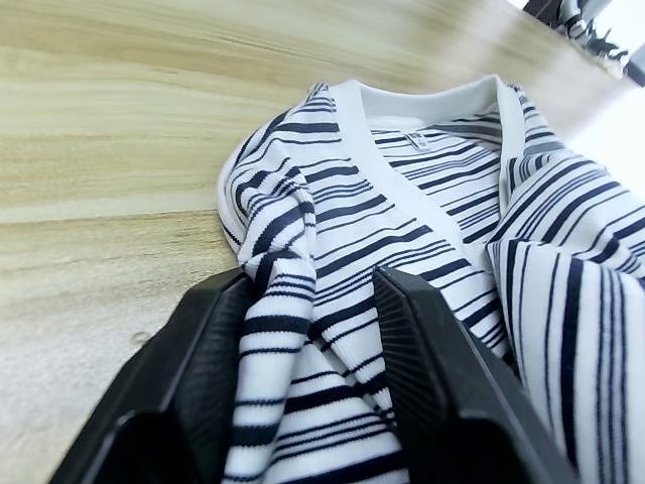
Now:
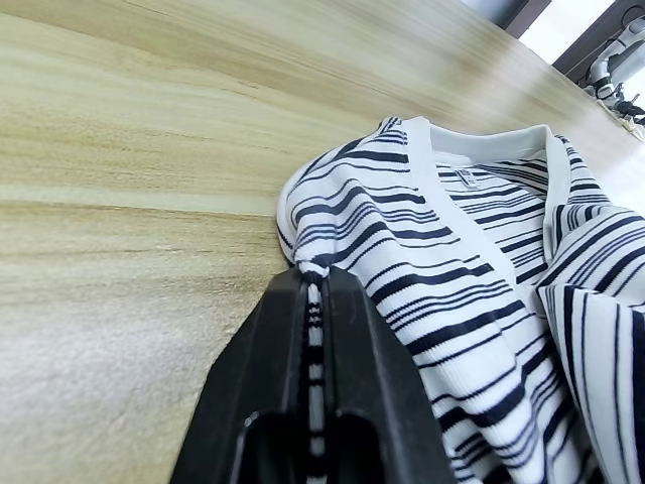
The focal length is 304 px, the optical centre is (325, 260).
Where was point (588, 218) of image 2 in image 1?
[538, 168]
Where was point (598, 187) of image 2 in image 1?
[552, 134]
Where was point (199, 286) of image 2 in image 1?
[104, 297]
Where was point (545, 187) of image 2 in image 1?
[501, 140]
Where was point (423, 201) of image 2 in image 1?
[356, 171]
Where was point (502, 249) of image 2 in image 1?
[451, 211]
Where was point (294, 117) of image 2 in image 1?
[220, 99]
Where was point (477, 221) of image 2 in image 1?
[423, 185]
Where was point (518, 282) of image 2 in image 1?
[467, 242]
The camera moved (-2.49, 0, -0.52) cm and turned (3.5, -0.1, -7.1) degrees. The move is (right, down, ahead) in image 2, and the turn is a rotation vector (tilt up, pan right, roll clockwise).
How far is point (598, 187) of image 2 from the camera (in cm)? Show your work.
In image 1: (552, 134)
Lens distortion: small
With the camera's turn undone = (552, 134) rotated by (-3.5, 0.1, 7.1) degrees = (561, 183)
Disparity in x = 561 − 598 = -37 px
Pixels from centre = 561 − 325 = 236 px
Depth = (focal length × move right − pixels from centre × move ahead) / disparity = (304 × (-2.49) − 236 × (-0.52)) / (-37) = (-756.96 − (-122.72)) / (-37) = -634.24 / (-37) = 17.1 cm
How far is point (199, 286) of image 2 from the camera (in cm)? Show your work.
In image 1: (104, 297)
Lens distortion: small
With the camera's turn undone = (104, 297) rotated by (-3.5, 0.1, 7.1) degrees = (99, 288)
Disparity in x = 99 − 199 = -100 px
Pixels from centre = 99 − 325 = -226 px
Depth = (focal length × move right − pixels from centre × move ahead) / disparity = (304 × (-2.49) − (-226) × (-0.52)) / (-100) = (-756.96 − 117.52) / (-100) = -874.48 / (-100) = 8.7 cm
